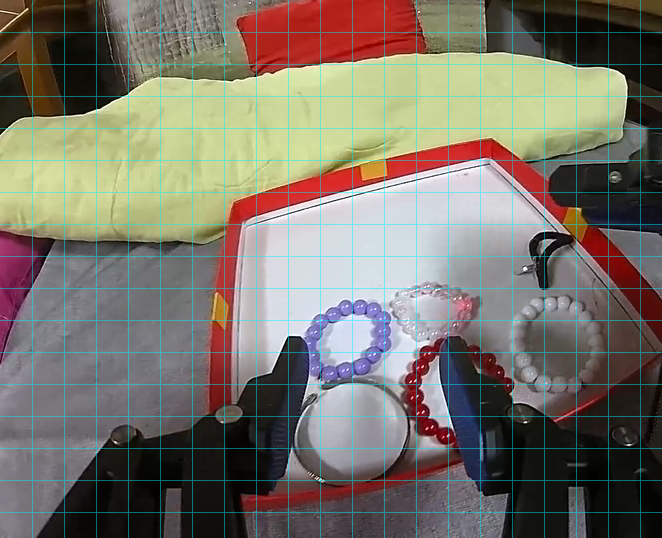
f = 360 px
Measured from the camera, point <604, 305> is 19.0 cm away.
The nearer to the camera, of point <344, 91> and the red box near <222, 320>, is the red box near <222, 320>.
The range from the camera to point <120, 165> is 31.1 cm.
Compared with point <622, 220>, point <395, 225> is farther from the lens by 18.4 cm.
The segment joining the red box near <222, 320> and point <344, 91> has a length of 27.8 cm.
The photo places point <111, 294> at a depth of 31.4 cm.
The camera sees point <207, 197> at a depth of 32.6 cm.
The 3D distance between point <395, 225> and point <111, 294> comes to 28.2 cm.
